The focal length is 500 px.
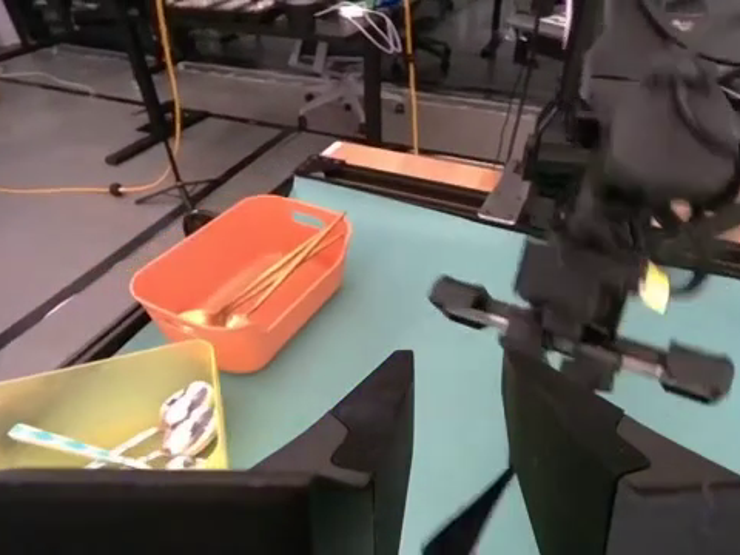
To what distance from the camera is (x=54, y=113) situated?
334.3 cm

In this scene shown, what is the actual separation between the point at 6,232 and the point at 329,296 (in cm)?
232.8

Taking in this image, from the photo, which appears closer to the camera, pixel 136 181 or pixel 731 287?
pixel 731 287

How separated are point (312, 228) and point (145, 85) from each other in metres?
2.550

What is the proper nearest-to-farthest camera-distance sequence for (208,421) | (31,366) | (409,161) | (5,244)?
(208,421) → (409,161) → (31,366) → (5,244)

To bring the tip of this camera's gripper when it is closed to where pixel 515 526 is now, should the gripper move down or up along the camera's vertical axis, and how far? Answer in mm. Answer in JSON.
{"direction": "down", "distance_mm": 167}

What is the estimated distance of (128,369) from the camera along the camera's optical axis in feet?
1.425

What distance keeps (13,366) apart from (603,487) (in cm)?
199.4

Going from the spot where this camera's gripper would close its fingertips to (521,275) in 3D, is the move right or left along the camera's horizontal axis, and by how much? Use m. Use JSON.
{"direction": "right", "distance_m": 0.063}

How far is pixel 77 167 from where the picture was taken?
2750 mm

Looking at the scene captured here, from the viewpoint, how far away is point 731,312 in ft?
1.709

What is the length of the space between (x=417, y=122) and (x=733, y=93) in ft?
7.940

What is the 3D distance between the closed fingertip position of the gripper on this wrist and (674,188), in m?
0.193

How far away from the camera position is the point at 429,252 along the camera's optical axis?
627 millimetres

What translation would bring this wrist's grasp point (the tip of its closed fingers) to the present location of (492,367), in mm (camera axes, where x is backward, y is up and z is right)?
(-373, -68, 102)

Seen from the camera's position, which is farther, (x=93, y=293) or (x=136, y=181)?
(x=136, y=181)

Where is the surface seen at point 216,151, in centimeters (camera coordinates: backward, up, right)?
(-286.5, 70.1, -84.9)

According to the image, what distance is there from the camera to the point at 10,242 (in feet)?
7.316

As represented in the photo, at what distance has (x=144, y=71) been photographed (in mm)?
2633

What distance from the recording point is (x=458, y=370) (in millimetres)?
481

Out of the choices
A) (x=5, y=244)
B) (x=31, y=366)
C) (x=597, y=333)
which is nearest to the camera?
(x=597, y=333)

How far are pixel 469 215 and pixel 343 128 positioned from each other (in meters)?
2.509

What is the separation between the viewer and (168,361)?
44.2 cm

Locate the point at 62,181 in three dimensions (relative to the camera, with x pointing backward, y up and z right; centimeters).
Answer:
(-264.8, 48.7, -155.1)

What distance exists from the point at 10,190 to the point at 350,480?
10.258ft

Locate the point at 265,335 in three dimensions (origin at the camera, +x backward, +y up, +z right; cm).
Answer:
(-46.8, -5.3, -9.4)

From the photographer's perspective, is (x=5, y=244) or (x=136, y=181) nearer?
(x=5, y=244)
